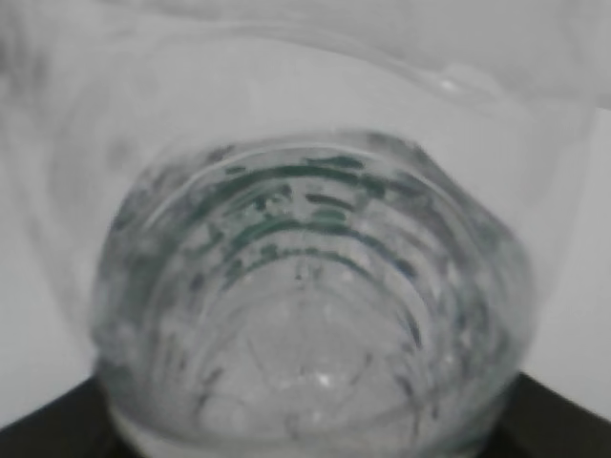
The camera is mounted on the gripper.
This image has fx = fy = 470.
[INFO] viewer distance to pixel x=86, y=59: 442 millimetres.
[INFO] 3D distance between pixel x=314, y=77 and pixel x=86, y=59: 216 millimetres.
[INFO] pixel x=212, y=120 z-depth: 350 millimetres.
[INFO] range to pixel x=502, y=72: 392 millimetres.
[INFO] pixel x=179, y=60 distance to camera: 449 millimetres.
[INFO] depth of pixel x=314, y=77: 413 millimetres.
